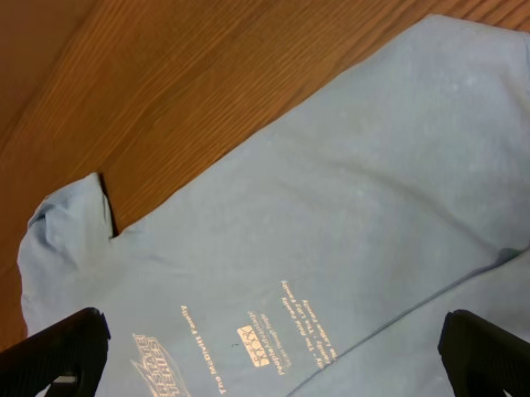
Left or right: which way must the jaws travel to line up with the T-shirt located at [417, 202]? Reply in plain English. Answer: It's right for the T-shirt.
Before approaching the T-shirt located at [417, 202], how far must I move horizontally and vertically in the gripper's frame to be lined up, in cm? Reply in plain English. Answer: Shift 11 centimetres to the right and 5 centimetres down.
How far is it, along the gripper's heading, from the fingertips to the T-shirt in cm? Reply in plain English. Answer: About 18 centimetres.
